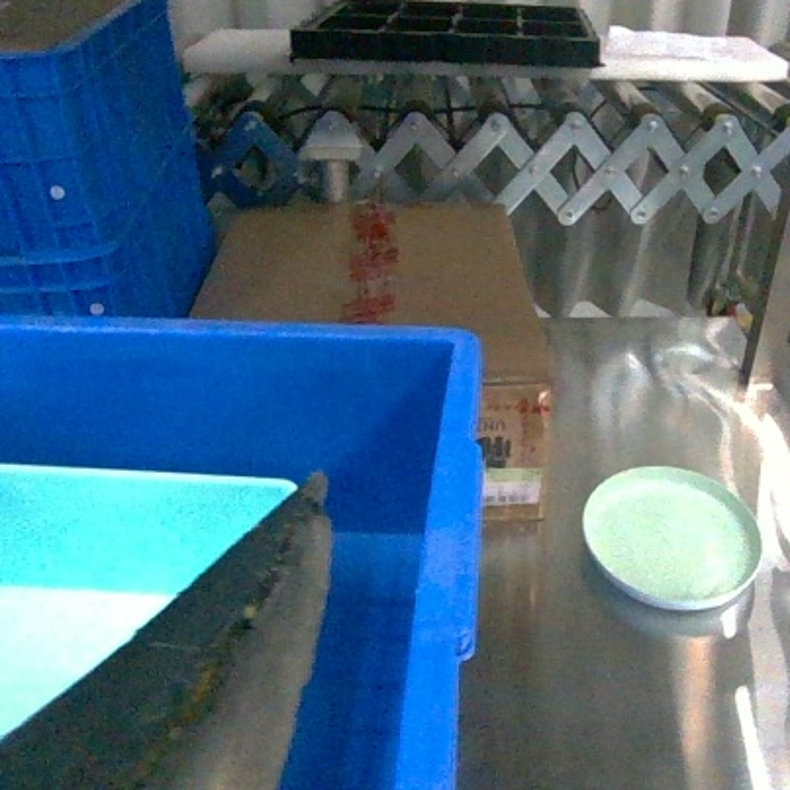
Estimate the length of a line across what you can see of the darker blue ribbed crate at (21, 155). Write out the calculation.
True size ~ 15.4 cm
Edges: (2, 53), (39, 251)
Size in pixels = sqrt((39 - 2)**2 + (251 - 53)**2) = 201 px
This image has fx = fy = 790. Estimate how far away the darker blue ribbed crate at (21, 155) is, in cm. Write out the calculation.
Depth = focal length * true size / size in pixels = 790 * 15.4 / 201 = 60.5 cm
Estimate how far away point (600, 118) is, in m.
1.148
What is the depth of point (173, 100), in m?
0.880
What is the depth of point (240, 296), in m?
0.887
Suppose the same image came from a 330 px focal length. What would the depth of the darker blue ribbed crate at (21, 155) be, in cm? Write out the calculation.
Depth = focal length * true size / size in pixels = 330 * 15.4 / 201 = 25.3 cm
